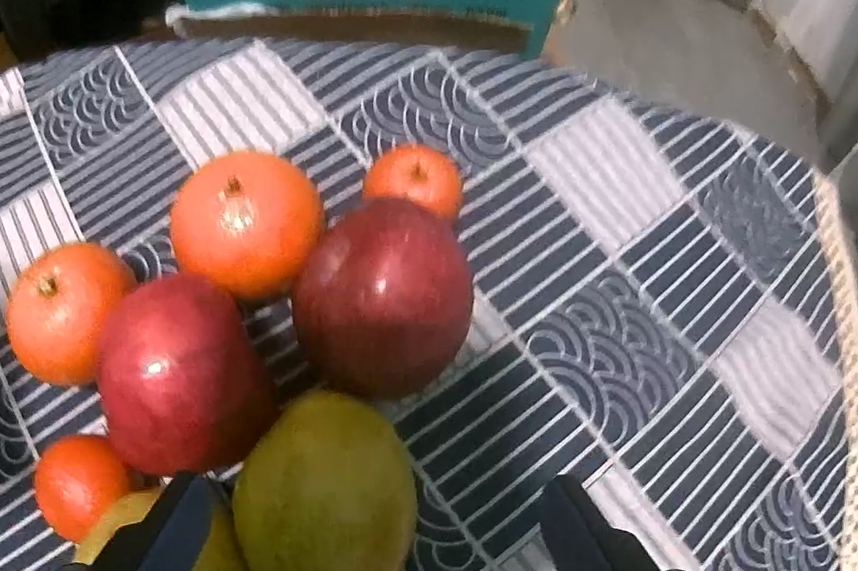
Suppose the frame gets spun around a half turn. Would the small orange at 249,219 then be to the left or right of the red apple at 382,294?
Right.

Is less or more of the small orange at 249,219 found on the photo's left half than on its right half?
More.

